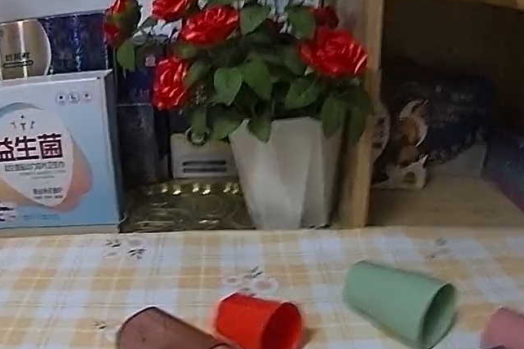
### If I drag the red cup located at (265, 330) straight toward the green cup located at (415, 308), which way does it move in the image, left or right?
right

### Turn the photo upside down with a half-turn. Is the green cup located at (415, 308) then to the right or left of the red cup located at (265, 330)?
left

